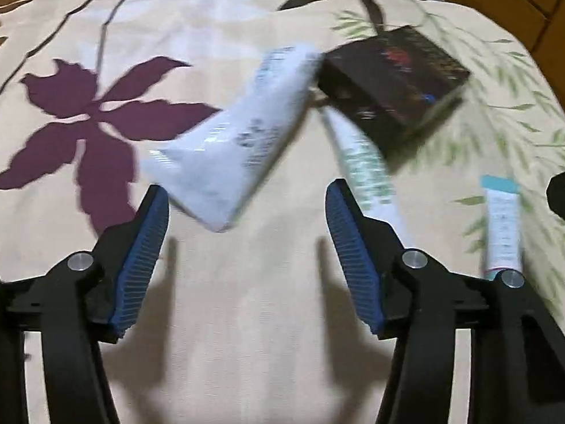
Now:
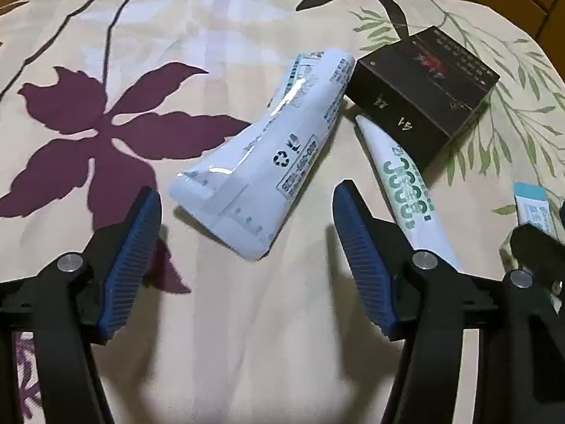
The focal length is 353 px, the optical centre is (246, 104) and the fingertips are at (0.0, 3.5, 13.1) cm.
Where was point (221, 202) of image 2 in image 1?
[191, 178]
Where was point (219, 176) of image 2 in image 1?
[190, 155]
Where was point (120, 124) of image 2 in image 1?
[109, 110]
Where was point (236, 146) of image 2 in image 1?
[207, 129]
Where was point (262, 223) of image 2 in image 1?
[226, 197]
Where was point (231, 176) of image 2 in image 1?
[201, 154]
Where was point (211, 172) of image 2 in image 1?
[183, 151]
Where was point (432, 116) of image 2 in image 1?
[391, 106]
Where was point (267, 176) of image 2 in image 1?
[233, 155]
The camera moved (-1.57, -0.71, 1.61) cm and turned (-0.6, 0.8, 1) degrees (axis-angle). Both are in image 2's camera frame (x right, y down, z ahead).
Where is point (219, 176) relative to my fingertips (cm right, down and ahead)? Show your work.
In image 1: (190, 155)
Lens distortion: small
Corrected for the turn = (190, 155) rotated by (0.6, -0.8, -1) degrees = (186, 152)
Parallax in x = 186 - 219 = -33 px
Pixels from centre = 186 - 246 = -60 px
Depth = (focal length × move right - pixels from centre × move ahead) / parallax = (353 × (-1.57) - (-60) × 1.61) / (-33) = (-554.21 - (-96.6)) / (-33) = -457.61 / (-33) = 13.9 cm
Right of the camera = (x - centre x) × depth / focal length = (219 - 246) × 13.9 / 353 = -1.1 cm
Down from the camera = (y - centre y) × depth / focal length = (176 - 104) × 13.9 / 353 = 2.8 cm
From the fingertips = (right, down, depth) - fingertips = (-1.1, 2.8, 13.9) - (0.0, 3.5, 13.1) = (-1.1, -0.7, 0.8) cm
Is that point where the fingertips would close? maybe
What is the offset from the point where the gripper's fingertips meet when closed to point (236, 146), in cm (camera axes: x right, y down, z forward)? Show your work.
In image 1: (207, 129)
Lens distortion: small
Corrected for the turn = (207, 129) rotated by (0.6, -0.8, -1) degrees = (202, 126)
Parallax in x = 202 - 236 = -34 px
Pixels from centre = 202 - 246 = -44 px
Depth = (focal length × move right - pixels from centre × move ahead) / parallax = (353 × (-1.57) - (-44) × 1.61) / (-34) = (-554.21 - (-70.84)) / (-34) = -483.37 / (-34) = 14.2 cm
Right of the camera = (x - centre x) × depth / focal length = (236 - 246) × 14.2 / 353 = -0.4 cm
Down from the camera = (y - centre y) × depth / focal length = (146 - 104) × 14.2 / 353 = 1.7 cm
From the fingertips = (right, down, depth) - fingertips = (-0.4, 1.7, 14.2) - (0.0, 3.5, 13.1) = (-0.4, -1.8, 1.1) cm
Is that point where the fingertips would close? no
